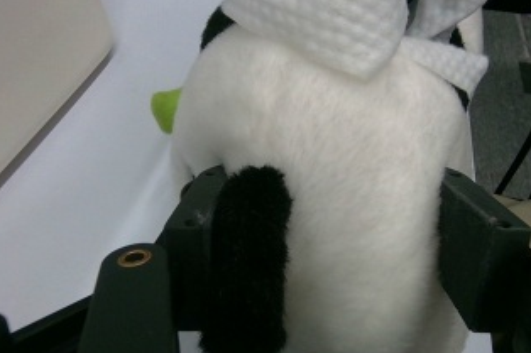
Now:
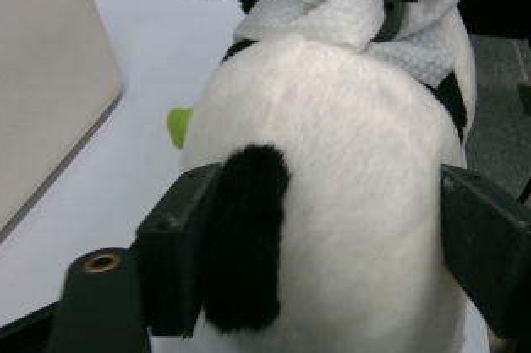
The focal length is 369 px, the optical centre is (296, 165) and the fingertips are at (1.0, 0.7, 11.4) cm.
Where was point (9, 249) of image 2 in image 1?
out of view
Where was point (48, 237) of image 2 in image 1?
[36, 198]
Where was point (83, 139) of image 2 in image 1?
[72, 98]
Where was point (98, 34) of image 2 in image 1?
out of view
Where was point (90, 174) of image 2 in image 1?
[79, 136]
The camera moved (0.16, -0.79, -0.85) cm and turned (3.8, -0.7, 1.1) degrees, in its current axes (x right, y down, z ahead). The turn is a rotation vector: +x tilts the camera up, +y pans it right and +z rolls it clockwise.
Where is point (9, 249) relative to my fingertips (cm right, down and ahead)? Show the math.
Match in image 1: out of view, so can't triangulate
Estimated depth: about 23.2 cm
Right of the camera: about -18.3 cm
Down from the camera: about 5.3 cm
From the fingertips = (right, down, depth) - fingertips = (-18.3, 5.3, 23.2) - (1.0, 0.7, 11.4) = (-19.3, 4.6, 11.8) cm
Between the fingers? no
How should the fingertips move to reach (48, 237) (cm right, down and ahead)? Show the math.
Match in image 1: (36, 198)
Lens distortion: small
Without the rotation = (36, 198) rotated by (-3.8, 0.7, -1.1) degrees = (41, 227)
Disparity in y = 227 - 237 = -10 px
Pixels from centre = 227 - 165 = 62 px
Depth = (focal length * move down - pixels from centre * move ahead) / disparity = (369 * (-0.79) - 62 * (-0.85)) / (-10) = (-291.51 - (-52.7)) / (-10) = -238.81 / (-10) = 23.9 cm
Right of the camera: about -16.3 cm
Down from the camera: about 4.7 cm
From the fingertips = (right, down, depth) - fingertips = (-16.3, 4.7, 23.9) - (1.0, 0.7, 11.4) = (-17.3, 4.0, 12.5) cm
Between the fingers? no
